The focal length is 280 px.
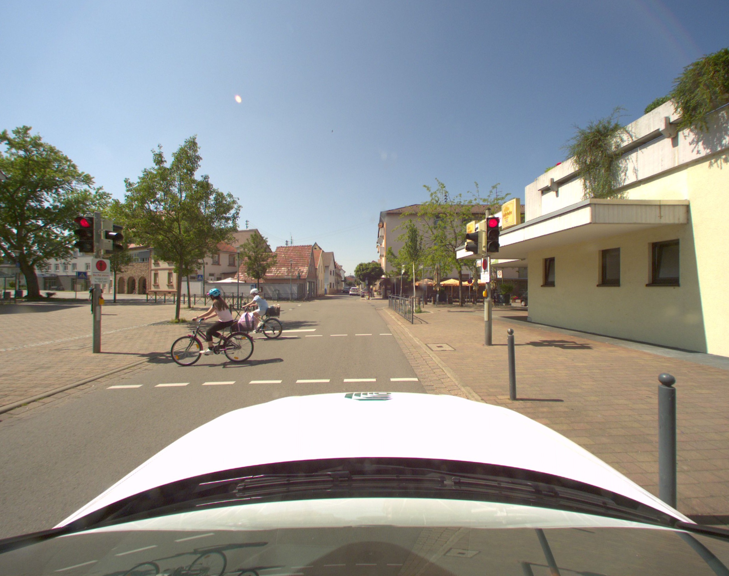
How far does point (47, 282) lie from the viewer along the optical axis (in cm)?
6517

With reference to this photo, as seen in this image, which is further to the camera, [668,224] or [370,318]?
[370,318]

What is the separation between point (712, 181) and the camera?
5496 mm

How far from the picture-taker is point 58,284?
6406 cm

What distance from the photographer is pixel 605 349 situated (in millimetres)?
6006

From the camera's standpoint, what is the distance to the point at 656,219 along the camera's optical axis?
593 cm

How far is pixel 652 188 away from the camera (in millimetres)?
6617

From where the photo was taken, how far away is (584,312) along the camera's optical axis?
8.55 meters

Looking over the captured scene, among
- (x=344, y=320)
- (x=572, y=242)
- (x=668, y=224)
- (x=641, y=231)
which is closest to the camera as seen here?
(x=668, y=224)

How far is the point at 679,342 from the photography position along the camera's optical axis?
20.0 feet

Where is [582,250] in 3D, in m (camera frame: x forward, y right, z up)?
(8.58, 6.55, 1.12)

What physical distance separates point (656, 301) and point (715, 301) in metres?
1.05

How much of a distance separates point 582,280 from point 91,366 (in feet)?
40.5

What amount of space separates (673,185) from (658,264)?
1708 mm

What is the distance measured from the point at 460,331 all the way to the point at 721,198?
5959 millimetres

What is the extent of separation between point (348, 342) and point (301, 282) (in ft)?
105

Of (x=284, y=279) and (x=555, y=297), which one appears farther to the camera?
(x=284, y=279)

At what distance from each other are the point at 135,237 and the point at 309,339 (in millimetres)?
9992

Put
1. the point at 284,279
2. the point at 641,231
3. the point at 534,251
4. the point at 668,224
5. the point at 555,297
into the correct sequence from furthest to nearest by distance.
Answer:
the point at 284,279 → the point at 534,251 → the point at 555,297 → the point at 641,231 → the point at 668,224

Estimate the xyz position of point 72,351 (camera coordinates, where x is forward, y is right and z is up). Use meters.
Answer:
(6.82, -6.99, -1.49)

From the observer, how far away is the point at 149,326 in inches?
442

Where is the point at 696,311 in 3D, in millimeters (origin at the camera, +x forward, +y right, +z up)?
(5790, 6716, -470)
